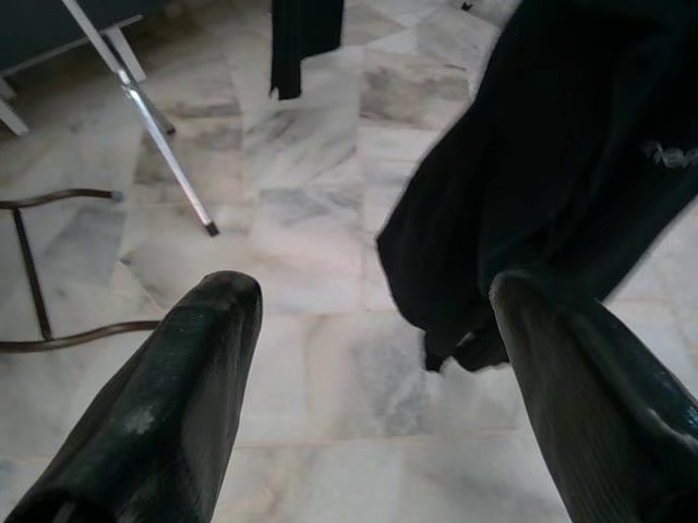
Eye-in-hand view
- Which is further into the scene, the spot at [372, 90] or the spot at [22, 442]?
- The spot at [372, 90].
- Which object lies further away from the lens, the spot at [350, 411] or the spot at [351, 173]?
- The spot at [351, 173].
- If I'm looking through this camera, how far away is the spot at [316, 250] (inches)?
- ~37.7 inches.
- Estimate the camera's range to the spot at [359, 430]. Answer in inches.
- ~30.4 inches.
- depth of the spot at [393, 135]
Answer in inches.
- ~43.8 inches.
